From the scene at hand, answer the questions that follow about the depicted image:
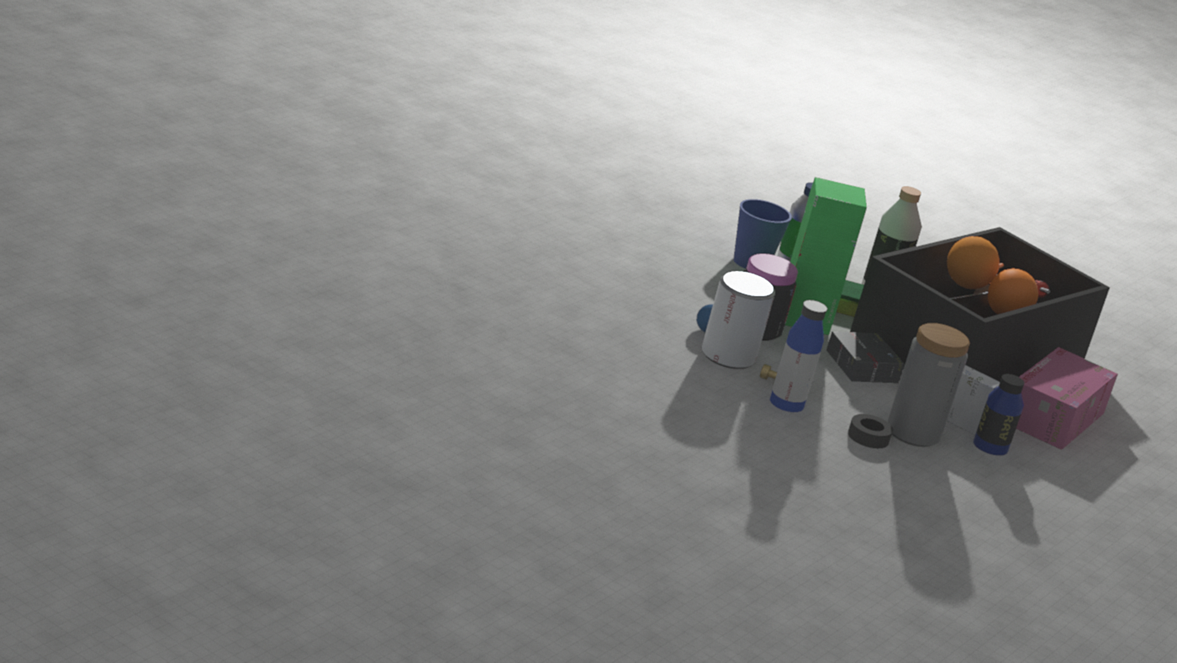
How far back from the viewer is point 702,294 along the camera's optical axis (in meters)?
3.300

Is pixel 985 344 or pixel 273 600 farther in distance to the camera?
pixel 985 344

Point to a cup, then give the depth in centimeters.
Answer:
(759,229), 337.4 centimeters

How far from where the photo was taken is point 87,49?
11.828ft

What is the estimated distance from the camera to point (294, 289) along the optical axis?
3.036 metres

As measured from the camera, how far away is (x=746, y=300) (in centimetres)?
306.4

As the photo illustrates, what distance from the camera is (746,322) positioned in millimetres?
3078

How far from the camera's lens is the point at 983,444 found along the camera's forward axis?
3.055 m

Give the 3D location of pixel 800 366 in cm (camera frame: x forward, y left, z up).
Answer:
(300.8, -27.0, -4.4)

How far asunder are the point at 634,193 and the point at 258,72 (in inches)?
24.46

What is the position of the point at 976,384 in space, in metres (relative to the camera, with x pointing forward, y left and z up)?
(3.074, -0.505, -0.069)

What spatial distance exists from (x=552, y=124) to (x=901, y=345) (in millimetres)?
794

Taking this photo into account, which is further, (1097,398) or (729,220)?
(729,220)

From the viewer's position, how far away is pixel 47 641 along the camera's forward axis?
2258 mm

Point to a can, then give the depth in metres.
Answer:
(738, 320), 3.077 metres

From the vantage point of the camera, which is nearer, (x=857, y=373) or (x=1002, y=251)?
(x=857, y=373)

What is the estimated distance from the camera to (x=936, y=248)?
10.948 ft

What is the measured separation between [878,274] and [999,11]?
5.892 feet

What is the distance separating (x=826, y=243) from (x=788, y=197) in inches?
19.45
